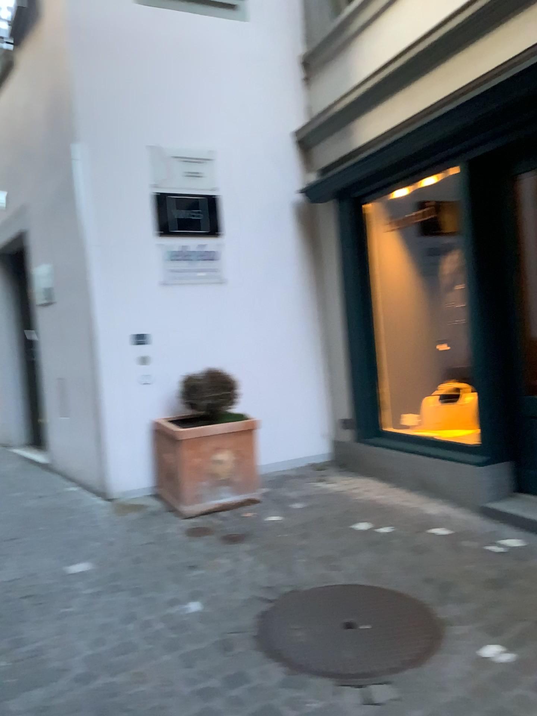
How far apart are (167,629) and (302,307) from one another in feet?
9.32

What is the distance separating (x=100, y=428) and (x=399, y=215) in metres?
2.80

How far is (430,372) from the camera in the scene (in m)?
4.11

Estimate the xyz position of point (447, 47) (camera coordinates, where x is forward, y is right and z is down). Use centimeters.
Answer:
(340, 103, -173)

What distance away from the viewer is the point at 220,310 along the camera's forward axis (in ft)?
14.9

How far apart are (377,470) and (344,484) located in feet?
0.85

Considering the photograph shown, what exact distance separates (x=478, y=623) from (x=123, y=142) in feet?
12.1

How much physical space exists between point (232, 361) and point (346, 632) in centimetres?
253

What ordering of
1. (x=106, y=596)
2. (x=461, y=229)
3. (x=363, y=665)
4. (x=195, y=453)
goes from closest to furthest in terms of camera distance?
(x=363, y=665) < (x=106, y=596) < (x=461, y=229) < (x=195, y=453)

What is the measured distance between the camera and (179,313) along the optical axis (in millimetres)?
4398

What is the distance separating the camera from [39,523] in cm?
376

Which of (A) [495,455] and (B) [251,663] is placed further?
(A) [495,455]

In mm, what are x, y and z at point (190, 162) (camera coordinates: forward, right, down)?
(4418, -571, -1391)

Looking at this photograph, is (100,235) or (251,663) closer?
(251,663)

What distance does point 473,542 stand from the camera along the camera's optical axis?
118 inches

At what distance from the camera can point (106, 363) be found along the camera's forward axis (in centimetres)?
421

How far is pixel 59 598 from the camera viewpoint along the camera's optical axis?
2.72 m

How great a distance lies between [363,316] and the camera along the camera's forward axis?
457 centimetres

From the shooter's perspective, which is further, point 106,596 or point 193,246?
point 193,246

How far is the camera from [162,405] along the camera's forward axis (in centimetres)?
435

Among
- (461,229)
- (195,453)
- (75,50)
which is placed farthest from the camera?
(75,50)

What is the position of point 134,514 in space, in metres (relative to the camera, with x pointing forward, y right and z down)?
(3.83, -0.85, 1.06)

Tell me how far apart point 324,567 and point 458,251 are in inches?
77.5
